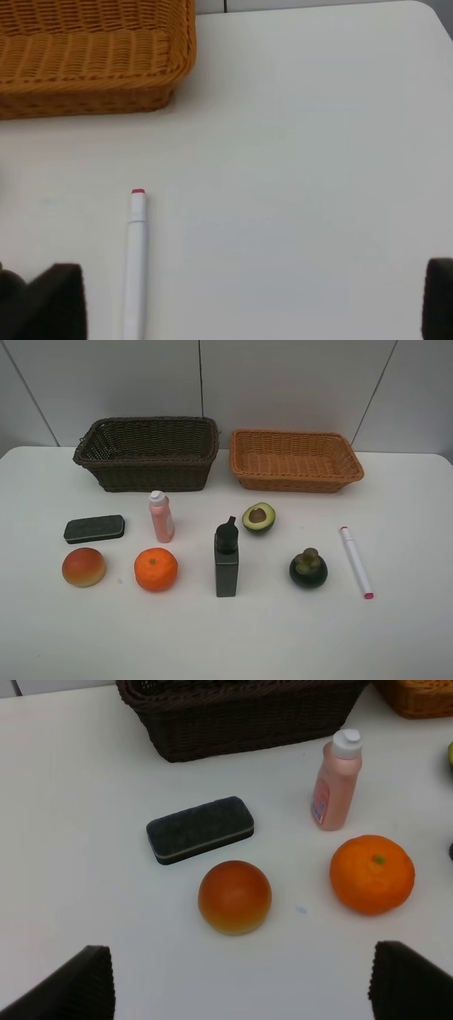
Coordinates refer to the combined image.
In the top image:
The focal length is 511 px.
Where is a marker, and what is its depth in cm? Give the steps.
Position in the image: (136, 273)
Opposite edges: (125, 273), (147, 273)
Span in the image = 147 − 125 = 22 px
Physical span ≈ 1.7 cm
Depth = focal length × physical span ÷ span in the image = 511 × 1.7 ÷ 22 = 39.5 cm
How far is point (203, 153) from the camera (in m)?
0.51
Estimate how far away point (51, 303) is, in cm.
10.0
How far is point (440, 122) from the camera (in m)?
0.53
